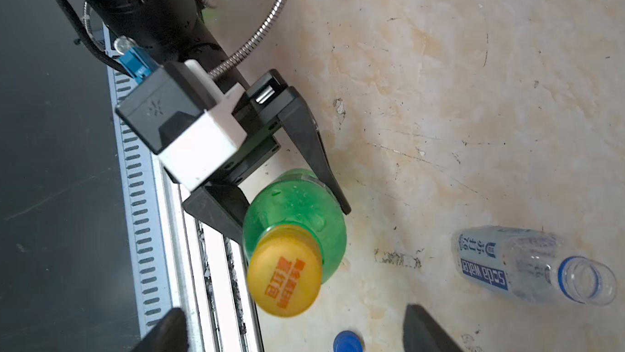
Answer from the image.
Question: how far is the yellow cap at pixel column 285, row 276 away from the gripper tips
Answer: 1.7 inches.

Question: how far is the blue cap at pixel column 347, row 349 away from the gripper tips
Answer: 11.7 inches.

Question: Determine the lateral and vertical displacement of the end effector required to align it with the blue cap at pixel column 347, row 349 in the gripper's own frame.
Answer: Right 2.2 inches / down 9.8 inches.

